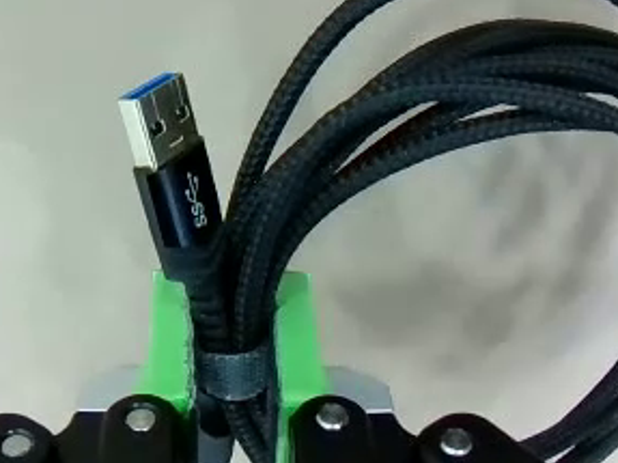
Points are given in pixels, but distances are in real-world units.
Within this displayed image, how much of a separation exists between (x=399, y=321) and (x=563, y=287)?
4.7cm

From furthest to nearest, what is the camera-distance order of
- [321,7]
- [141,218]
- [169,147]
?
[141,218] → [321,7] → [169,147]

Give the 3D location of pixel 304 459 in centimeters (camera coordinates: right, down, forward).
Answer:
(0.0, 3.0, 10.1)

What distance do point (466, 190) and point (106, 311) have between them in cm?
9.7

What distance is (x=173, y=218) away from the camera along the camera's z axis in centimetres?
12.6

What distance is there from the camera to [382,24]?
165mm

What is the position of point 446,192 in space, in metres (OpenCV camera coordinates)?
(0.034, -0.009, 0.189)

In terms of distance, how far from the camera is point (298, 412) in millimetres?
111

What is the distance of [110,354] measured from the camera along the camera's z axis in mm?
205

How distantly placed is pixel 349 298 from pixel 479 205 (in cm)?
4.1

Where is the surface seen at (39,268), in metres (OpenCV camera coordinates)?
(-0.068, 0.010, 0.189)

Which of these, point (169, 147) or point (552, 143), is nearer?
point (169, 147)

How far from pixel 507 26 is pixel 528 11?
35 mm

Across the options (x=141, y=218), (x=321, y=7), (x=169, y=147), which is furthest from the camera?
(x=141, y=218)

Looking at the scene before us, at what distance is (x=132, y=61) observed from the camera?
16.5 cm

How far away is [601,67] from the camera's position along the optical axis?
13.4 centimetres

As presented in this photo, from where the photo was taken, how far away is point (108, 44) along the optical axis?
0.16m

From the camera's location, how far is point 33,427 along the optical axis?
10.0 cm

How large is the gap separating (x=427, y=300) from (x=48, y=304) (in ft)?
0.33

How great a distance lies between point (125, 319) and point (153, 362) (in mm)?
85

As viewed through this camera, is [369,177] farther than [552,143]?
No

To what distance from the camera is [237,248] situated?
0.14 metres
